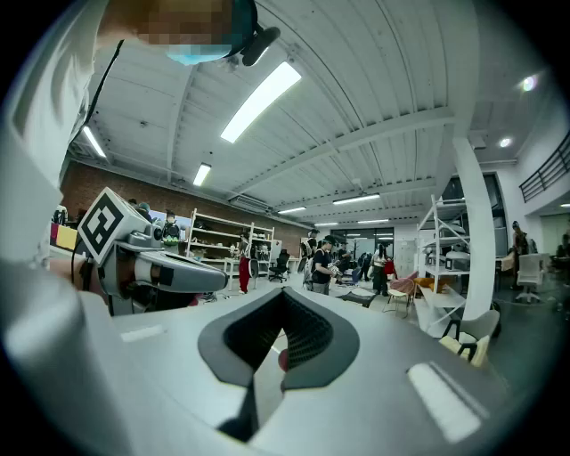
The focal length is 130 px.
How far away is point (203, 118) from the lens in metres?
1.537

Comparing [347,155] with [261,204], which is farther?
[261,204]

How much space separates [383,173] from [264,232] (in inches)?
177.50

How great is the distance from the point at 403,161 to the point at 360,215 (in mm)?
3161

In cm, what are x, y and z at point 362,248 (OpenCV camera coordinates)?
(321.8, 108.8, 512.9)

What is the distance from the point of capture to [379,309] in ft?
7.603

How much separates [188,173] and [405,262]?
8222mm

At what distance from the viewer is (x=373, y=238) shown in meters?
4.860

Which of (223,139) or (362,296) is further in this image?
(223,139)

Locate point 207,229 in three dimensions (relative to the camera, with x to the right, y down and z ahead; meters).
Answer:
(-2.369, 0.221, 3.718)

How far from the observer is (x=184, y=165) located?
107.14 inches

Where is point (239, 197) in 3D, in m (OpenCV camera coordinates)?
(-1.549, -0.823, 4.302)

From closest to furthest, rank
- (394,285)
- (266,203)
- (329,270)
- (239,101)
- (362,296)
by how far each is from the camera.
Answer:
(239,101), (362,296), (329,270), (394,285), (266,203)

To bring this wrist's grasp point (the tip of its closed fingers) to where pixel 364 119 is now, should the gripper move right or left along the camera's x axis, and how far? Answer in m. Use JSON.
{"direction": "right", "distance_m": 1.079}

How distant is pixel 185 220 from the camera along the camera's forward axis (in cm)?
355.5

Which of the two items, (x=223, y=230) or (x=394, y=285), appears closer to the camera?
(x=394, y=285)

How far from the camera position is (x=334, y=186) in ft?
11.163

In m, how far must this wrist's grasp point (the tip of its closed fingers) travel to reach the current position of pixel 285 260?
4.957

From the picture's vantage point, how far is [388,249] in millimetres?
4918

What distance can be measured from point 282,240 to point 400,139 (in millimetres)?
4955

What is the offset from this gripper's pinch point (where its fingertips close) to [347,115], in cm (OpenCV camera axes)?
(83.2, -147.5, 131.6)

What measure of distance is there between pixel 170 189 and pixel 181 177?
0.546m

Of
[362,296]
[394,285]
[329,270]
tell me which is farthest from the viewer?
[394,285]

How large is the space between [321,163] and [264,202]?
3017 millimetres

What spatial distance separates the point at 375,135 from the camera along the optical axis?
55.20 inches

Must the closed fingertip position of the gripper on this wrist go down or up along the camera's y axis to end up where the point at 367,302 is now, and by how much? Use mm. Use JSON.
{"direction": "down", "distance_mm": 979}

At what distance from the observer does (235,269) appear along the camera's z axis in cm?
451.0
